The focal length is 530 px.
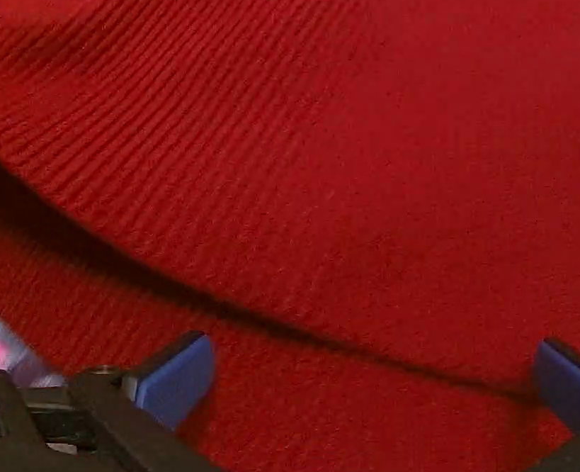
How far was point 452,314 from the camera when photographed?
163 millimetres

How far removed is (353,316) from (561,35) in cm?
17.2

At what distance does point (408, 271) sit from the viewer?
0.555 ft

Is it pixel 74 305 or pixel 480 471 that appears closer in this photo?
pixel 480 471

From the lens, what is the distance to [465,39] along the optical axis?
0.716 ft

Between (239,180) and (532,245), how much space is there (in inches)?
4.11

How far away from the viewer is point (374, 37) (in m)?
0.22

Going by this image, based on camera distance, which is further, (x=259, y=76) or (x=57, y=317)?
(x=259, y=76)

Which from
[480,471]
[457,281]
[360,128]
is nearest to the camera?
[480,471]

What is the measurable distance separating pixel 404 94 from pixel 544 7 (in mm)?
103

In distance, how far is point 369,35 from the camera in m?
0.22

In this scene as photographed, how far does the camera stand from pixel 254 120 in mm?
197

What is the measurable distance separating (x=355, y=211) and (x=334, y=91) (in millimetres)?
56

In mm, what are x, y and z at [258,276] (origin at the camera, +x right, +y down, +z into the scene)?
(-10, 13, 168)

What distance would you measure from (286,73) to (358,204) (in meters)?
0.07

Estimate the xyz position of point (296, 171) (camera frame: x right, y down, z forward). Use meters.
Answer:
(0.002, -0.023, 0.187)

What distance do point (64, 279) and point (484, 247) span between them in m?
0.15

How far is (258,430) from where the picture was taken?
0.15m

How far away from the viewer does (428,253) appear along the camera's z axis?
17.2cm

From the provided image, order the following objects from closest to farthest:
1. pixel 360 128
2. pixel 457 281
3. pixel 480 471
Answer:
pixel 480 471, pixel 457 281, pixel 360 128

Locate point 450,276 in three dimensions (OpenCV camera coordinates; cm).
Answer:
(5.2, 1.3, 16.8)

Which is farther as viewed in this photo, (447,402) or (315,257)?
(315,257)

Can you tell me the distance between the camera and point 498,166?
18.4cm
